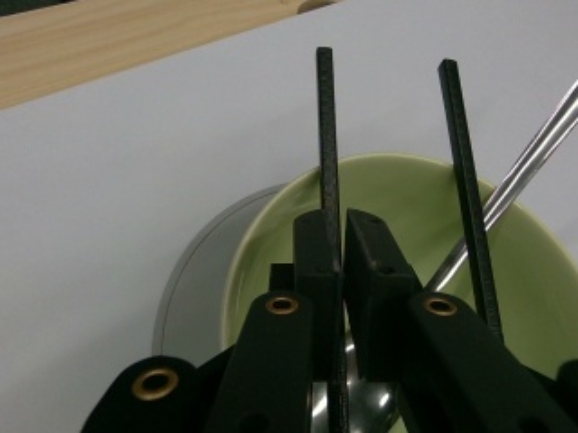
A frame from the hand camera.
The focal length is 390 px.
Report the depth value at the point at (29,240). No need to be exact. 0.17 m
Any idea how far the point at (214,130) is from the point at (17,251)? No need to be exact. 0.11 m
Compare the depth of the point at (443,44) and the point at (17,251); which is closer to the camera? the point at (17,251)
Tell which is farther away: the point at (457,118) or the point at (214,130). the point at (214,130)
